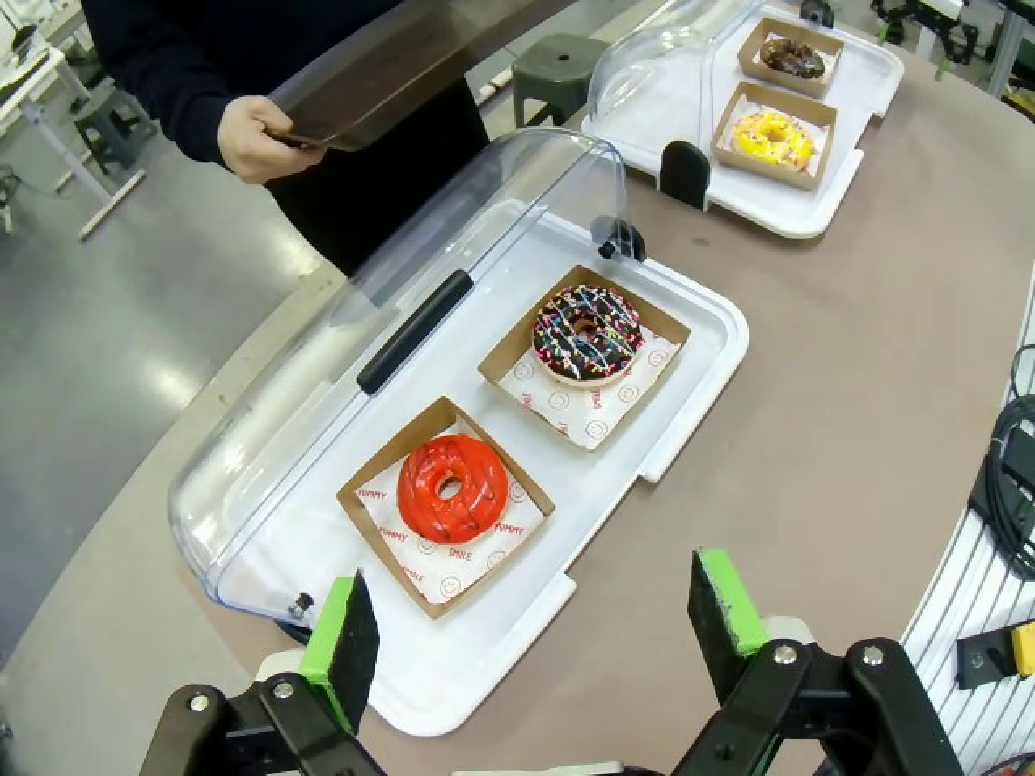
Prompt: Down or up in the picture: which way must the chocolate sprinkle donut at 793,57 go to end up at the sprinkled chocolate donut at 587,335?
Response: Down

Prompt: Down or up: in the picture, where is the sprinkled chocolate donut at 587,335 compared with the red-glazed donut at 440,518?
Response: Up

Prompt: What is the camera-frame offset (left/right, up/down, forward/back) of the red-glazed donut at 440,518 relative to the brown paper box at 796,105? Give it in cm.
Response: 40.3 centimeters to the left, then 45.2 centimeters down, then 15.0 centimeters back

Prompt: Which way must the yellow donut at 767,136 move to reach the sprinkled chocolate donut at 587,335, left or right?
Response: Left

